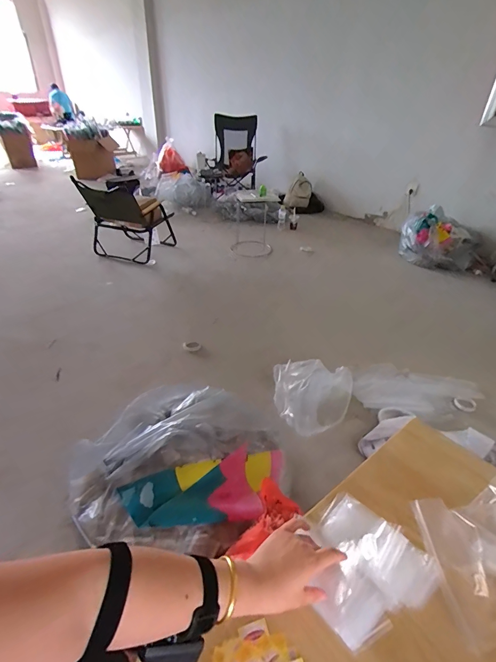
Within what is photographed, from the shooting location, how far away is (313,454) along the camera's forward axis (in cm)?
130.3

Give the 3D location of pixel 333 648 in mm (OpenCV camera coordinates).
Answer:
(110, 411, 449)

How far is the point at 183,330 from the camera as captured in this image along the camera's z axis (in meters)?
2.11

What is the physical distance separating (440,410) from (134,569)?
1552 millimetres

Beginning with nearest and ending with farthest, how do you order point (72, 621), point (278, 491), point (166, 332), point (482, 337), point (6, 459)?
1. point (72, 621)
2. point (278, 491)
3. point (6, 459)
4. point (166, 332)
5. point (482, 337)

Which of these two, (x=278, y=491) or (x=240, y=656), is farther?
(x=278, y=491)

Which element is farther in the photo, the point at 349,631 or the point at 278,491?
the point at 278,491

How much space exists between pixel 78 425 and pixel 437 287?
8.296 feet

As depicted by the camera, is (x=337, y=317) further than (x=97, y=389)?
Yes

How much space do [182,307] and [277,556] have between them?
1.82 m

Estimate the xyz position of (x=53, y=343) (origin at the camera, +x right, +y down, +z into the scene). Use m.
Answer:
(-1.069, 0.069, 1.909)

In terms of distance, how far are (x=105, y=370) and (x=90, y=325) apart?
11.18 inches

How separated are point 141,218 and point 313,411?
6.601 ft

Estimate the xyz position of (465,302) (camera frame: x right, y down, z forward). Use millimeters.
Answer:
(1561, -204, 2488)

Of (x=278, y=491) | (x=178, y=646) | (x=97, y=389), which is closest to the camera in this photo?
(x=178, y=646)

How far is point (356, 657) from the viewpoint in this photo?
443 mm

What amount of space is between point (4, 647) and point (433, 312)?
8.630 feet

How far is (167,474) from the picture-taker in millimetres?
1043

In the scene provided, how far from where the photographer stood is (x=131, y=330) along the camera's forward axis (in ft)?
6.78

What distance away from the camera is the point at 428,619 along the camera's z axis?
18.66 inches

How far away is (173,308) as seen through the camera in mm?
2162

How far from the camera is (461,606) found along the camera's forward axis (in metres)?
0.49

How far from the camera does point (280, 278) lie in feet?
7.86
